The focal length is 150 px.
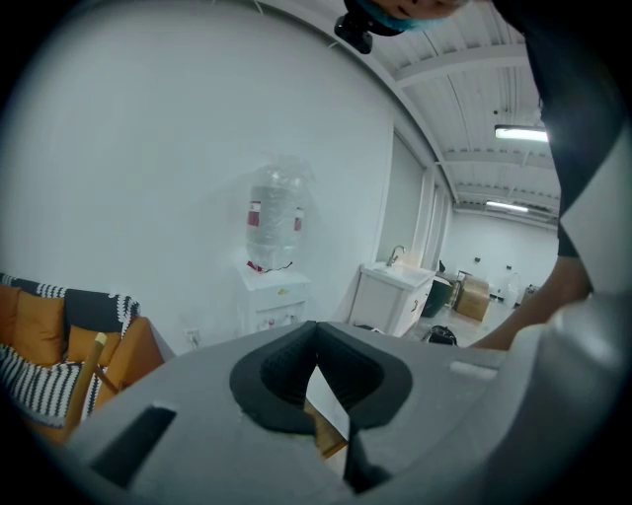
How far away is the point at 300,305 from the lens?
70.4 cm

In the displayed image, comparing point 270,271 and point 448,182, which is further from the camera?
point 448,182

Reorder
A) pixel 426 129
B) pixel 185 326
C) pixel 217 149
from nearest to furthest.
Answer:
pixel 217 149 → pixel 185 326 → pixel 426 129

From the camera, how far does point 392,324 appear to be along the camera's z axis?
110.8 centimetres

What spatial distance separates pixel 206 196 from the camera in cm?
60.3

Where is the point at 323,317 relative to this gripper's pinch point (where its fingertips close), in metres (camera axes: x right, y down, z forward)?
(0.055, 0.527, 1.112)

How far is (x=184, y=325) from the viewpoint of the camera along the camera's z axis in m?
0.633

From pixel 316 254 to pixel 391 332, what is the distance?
94.0 centimetres

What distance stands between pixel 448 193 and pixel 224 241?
16.448 feet

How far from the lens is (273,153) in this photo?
0.725 meters

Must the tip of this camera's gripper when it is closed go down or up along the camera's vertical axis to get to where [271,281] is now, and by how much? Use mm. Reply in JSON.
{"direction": "down", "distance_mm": 80}

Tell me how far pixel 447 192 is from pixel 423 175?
65.91 inches

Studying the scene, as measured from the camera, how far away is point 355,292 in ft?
4.622

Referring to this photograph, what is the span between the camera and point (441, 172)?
2.482 m

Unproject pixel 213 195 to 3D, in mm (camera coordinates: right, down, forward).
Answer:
(-495, -263, 620)

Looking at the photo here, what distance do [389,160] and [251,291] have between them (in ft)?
5.539

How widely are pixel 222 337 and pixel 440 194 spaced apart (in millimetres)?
4506

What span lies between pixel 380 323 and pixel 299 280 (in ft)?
3.193

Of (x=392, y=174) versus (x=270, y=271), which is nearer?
(x=270, y=271)

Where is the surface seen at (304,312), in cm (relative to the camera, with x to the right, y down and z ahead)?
(-5.9, 32.0, 73.2)

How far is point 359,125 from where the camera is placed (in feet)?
3.316

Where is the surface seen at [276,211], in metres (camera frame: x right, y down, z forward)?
(-0.155, -0.153, 0.574)

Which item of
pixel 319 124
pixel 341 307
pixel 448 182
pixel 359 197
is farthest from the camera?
pixel 448 182

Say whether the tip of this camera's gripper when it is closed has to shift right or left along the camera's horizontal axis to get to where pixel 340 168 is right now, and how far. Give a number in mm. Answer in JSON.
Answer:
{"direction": "right", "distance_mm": 165}

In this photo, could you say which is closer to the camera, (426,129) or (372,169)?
(372,169)

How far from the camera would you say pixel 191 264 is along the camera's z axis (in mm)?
621

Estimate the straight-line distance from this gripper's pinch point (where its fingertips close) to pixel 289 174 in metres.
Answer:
0.614
